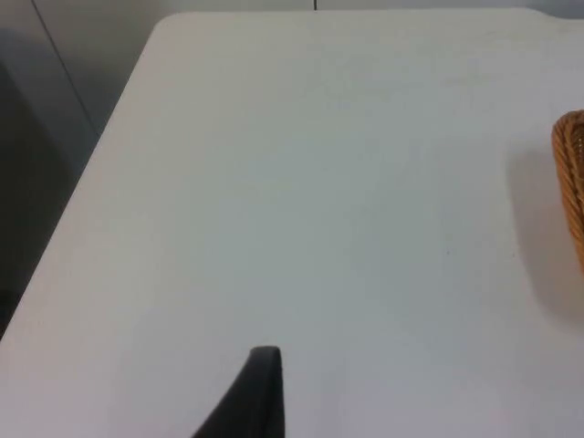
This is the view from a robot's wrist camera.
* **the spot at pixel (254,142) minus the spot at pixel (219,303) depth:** 13 cm
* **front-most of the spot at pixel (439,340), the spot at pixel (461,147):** the spot at pixel (439,340)
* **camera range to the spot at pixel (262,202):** 54 cm
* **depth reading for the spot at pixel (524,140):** 57 cm
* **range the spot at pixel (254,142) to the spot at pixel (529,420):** 37 cm
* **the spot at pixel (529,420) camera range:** 39 cm
